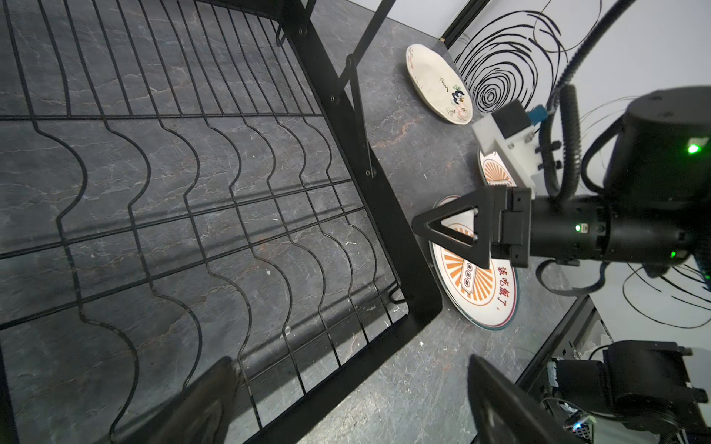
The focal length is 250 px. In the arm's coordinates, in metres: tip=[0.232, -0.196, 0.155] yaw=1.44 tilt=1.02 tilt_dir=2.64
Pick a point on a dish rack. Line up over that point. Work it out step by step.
Dish rack: pixel (206, 230)
Spot straight below the gripper: (261, 362)
Gap right in the image ≈ -0.063 m
Gap up in the image ≈ 0.099 m
Image right, in the arm's axes = (cos(yaw), sin(yaw)) = (cos(1.44), sin(1.44)) = (0.130, 0.991)
Image up, in the arm's axes = (-sin(yaw), cos(yaw)) = (-0.991, 0.130)
Move = gap right × image right + gap up × image up = -0.063 × (0.130, 0.991) + 0.099 × (-0.991, 0.130) = (-0.106, -0.050) m
Target = tip + move = (0.232, -0.196) + (-0.106, -0.050) = (0.126, -0.246) m
Length of the move = √((-0.106)² + (-0.050)²) = 0.117 m
Lined up before moving (within 0.02 m)? 0.117 ≥ 0.02, so no
